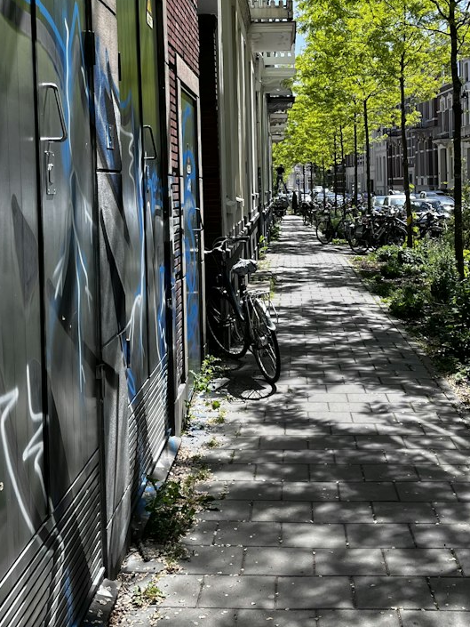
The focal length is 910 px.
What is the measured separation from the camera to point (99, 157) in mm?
4131

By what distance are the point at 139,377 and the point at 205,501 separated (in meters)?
0.84

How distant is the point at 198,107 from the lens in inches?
369

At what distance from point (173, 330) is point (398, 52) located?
11.2m

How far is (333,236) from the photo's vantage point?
95.1 feet

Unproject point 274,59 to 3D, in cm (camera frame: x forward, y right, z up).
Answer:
(3154, 143, 904)

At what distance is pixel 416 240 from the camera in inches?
772

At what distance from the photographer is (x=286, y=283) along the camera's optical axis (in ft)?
56.8

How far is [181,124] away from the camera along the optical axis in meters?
7.67

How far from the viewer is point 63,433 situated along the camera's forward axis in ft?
11.5

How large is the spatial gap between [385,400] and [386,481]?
2161 millimetres

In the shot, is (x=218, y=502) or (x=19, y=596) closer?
(x=19, y=596)

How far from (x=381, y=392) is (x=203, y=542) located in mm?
3663

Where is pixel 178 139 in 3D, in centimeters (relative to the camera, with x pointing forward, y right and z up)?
(740, -47, 144)

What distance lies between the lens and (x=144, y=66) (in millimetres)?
5825

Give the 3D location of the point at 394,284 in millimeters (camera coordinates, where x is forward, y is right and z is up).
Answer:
(15752, 2769, 517)

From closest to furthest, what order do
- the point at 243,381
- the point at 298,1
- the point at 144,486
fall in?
1. the point at 144,486
2. the point at 243,381
3. the point at 298,1

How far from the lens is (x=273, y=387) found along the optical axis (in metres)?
8.43

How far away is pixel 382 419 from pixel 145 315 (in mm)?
2521

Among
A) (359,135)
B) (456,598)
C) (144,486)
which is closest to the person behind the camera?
(456,598)

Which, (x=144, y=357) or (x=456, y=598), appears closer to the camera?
(x=456, y=598)

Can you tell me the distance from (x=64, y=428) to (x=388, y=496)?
8.69 feet

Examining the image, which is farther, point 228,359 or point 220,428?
point 228,359
